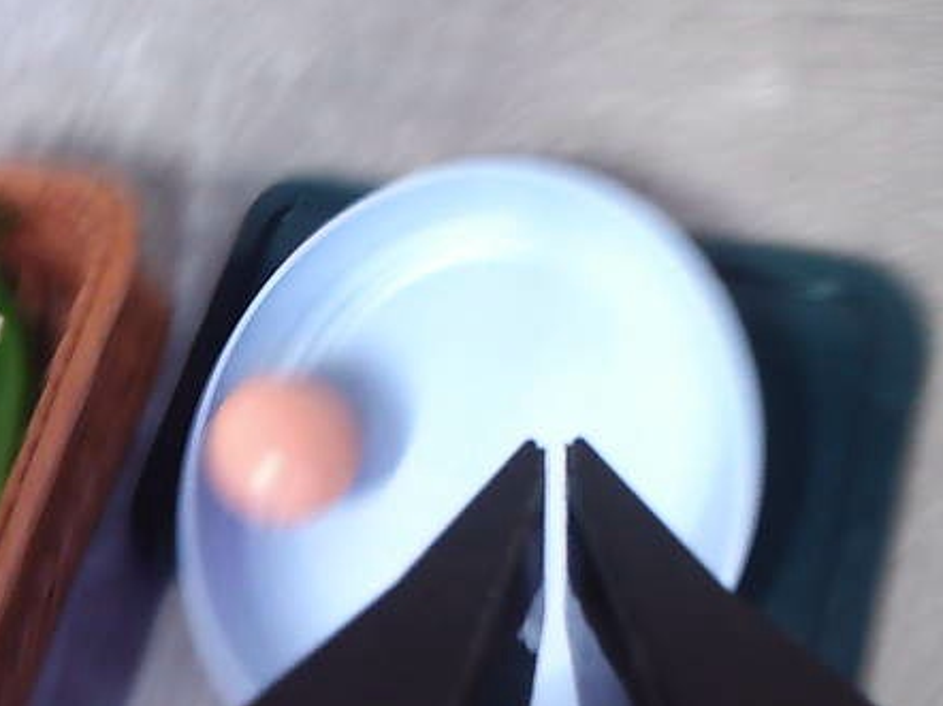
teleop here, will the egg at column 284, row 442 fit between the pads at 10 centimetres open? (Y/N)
Y.

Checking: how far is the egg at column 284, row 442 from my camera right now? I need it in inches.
12.2 inches.

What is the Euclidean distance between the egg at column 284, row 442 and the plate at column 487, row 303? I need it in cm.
8.1 centimetres.

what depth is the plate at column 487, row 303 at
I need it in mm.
337 millimetres.

